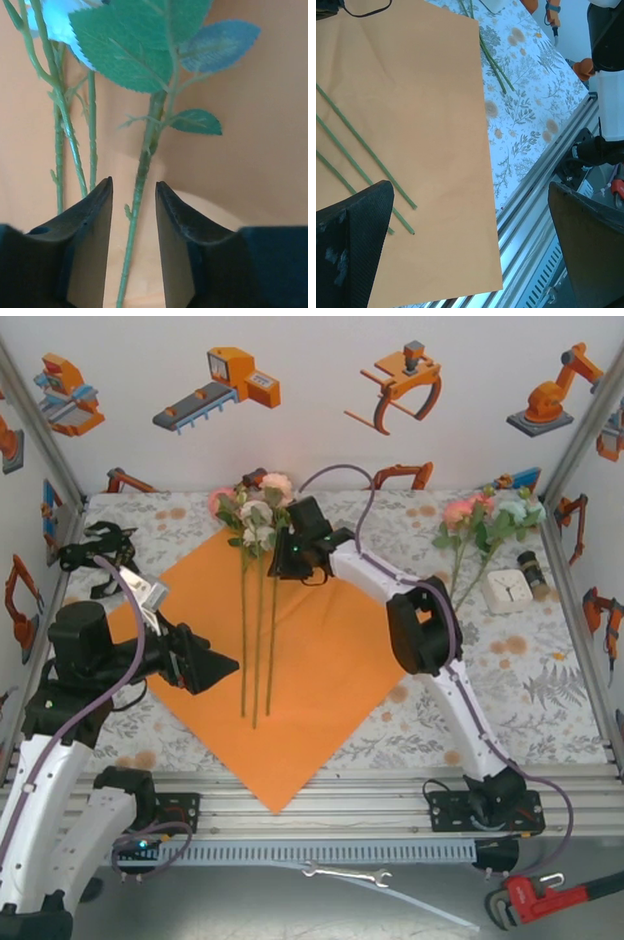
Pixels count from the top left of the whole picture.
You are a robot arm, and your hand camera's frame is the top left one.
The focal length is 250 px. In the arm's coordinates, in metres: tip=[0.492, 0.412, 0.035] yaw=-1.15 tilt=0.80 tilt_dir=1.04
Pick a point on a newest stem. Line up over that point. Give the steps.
Newest stem: pixel (142, 173)
Spot straight below the gripper: (142, 180)
Error right in the picture ≈ 0.000 m
Error up in the picture ≈ 0.004 m
Picture right, in the arm's axes = (cos(yaw), sin(yaw)) = (cos(-1.15), sin(-1.15)) = (0.408, -0.913)
Picture up, in the arm's axes = (-sin(yaw), cos(yaw)) = (0.913, 0.408)
Move = error right × picture right + error up × picture up = 0.000 × (0.408, -0.913) + 0.004 × (0.913, 0.408) = (0.004, 0.002) m
Target = tip + move = (0.492, 0.412) + (0.004, 0.002) = (0.496, 0.414) m
Distance to move = √(0.004² + 0.002²) = 0.004 m
Lined up before the move (within 0.02 m)? 0.004 < 0.02, so yes
